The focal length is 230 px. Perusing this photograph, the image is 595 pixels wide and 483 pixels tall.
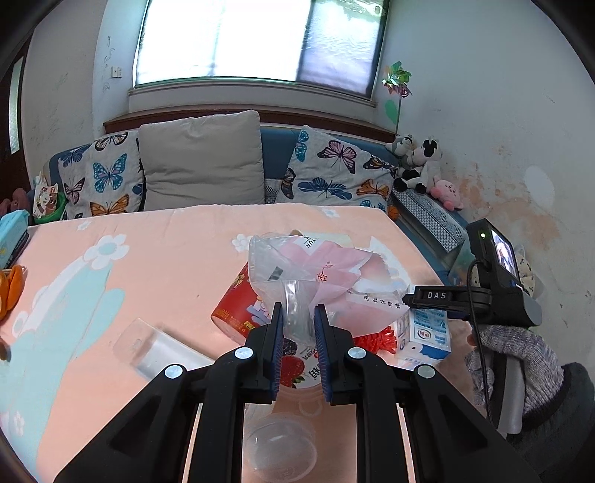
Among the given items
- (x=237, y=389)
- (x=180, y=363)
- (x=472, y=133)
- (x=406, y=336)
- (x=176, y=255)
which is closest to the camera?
(x=237, y=389)

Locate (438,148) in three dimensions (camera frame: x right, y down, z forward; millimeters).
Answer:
(797, -589, 1009)

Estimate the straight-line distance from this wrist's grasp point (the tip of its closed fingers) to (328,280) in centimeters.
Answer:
2.8

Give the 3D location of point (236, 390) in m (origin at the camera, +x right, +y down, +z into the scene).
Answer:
(-0.019, 0.043, 0.060)

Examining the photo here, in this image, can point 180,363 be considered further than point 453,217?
No

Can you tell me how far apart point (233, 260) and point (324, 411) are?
0.794 feet

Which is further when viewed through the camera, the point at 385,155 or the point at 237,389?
the point at 385,155

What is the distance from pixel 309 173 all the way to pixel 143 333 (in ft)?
3.27

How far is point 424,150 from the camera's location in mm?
1055

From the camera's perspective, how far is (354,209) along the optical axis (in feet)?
1.71

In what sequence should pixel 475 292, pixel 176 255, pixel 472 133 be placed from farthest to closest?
pixel 472 133, pixel 176 255, pixel 475 292

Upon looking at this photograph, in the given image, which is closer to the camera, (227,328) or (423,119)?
(227,328)

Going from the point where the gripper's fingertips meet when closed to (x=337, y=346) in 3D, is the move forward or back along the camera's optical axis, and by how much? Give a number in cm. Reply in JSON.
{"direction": "back", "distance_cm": 4.4}

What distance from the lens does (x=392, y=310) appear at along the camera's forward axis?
0.474 feet

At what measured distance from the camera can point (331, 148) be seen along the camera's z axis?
1.04 m

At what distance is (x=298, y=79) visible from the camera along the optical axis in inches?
57.68

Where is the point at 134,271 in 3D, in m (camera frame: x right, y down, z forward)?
(-0.246, 0.027, 0.282)

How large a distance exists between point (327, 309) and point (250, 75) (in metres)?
1.92

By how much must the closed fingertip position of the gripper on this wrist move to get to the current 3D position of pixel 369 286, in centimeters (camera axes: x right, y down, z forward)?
(5.0, -1.2, 2.0)

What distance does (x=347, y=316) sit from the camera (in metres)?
0.14

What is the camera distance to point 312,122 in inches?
50.56

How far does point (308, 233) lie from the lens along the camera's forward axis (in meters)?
0.42

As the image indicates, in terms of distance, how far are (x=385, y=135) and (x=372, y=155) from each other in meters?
0.49

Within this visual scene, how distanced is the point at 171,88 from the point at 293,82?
960 millimetres

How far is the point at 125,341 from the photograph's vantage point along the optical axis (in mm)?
201

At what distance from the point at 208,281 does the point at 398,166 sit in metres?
1.34

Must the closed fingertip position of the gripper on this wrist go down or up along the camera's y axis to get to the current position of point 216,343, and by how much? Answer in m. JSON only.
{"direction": "down", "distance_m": 0.066}
